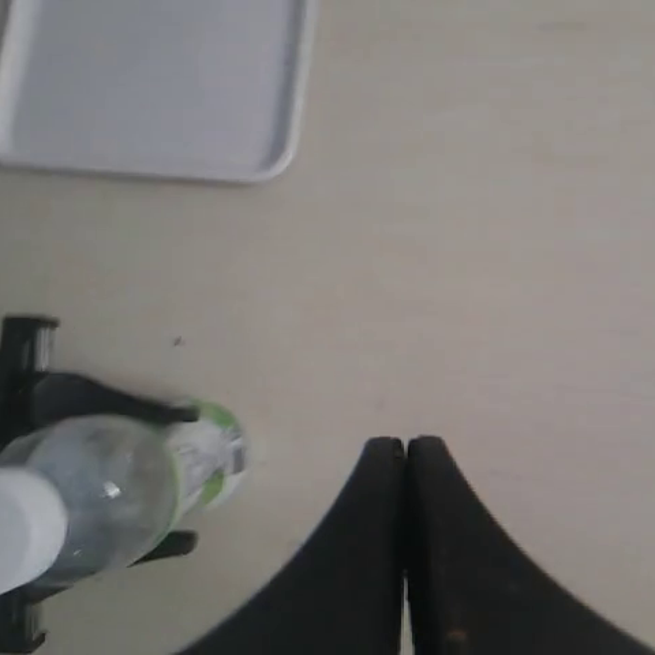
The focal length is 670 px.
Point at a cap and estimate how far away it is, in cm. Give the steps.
Pixel: (14, 508)
Endpoints: (16, 467), (16, 587)
Apparent size = 587 − 467 = 120 px
True size ≈ 3.9 cm
Depth = focal length × true size / apparent size = 670 × 3.9 / 120 = 21.8 cm
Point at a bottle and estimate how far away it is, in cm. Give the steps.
Pixel: (83, 494)
Endpoints: (90, 416), (112, 569)
Apparent size = √((112 − 90)² + (569 − 416)²) = 155 px
True size ≈ 6.2 cm
Depth = focal length × true size / apparent size = 670 × 6.2 / 155 = 26.8 cm
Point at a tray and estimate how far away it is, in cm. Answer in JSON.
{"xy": [135, 88], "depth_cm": 51.5}
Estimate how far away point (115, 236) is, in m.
0.495
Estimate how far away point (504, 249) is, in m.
0.427
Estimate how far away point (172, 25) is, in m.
0.519
